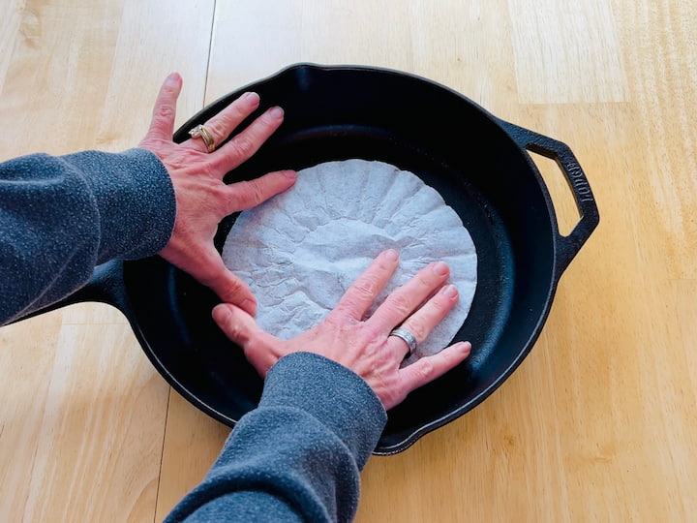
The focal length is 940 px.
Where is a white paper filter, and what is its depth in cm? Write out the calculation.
Location: (345, 244)
Opposite edges: (223, 254), (469, 234)
Apparent size = √((469 - 223)² + (254 - 234)²) = 247 px
True size ≈ 18.8 cm
Depth = focal length · true size / apparent size = 940 · 18.8 / 247 = 71.5 cm
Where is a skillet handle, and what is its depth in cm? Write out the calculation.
Location: (575, 186)
Opposite edges: (534, 132), (583, 244)
Apparent size = √((583 - 534)² + (244 - 132)²) = 122 px
True size ≈ 8.7 cm
Depth = focal length · true size / apparent size = 940 · 8.7 / 122 = 67.0 cm
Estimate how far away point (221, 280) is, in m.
0.675
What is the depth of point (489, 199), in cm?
74.3
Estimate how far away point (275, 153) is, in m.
0.757
